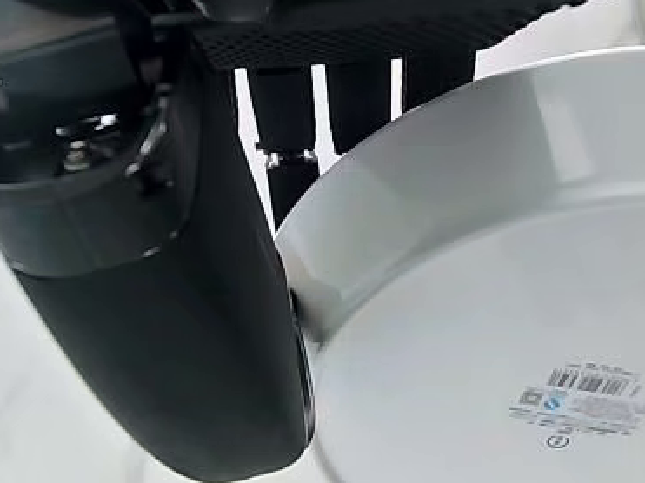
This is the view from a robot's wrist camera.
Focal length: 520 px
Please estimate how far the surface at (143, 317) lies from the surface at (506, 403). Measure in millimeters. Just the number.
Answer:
103
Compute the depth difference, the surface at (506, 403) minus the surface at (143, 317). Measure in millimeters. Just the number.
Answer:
73
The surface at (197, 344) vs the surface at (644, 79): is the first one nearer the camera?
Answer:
Yes
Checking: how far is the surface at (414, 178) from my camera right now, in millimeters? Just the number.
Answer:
109
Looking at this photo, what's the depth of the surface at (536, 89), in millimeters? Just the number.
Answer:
101
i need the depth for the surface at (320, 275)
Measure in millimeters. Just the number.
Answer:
116
